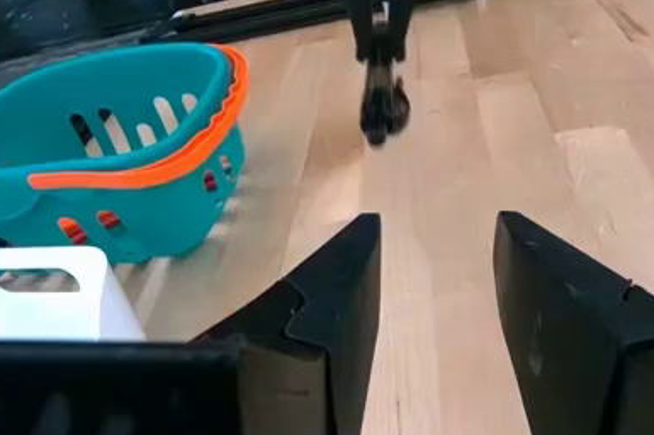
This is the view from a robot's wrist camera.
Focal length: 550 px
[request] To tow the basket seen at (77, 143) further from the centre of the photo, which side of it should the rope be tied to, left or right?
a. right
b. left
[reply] b
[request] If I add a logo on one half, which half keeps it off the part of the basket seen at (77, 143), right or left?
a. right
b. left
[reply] a
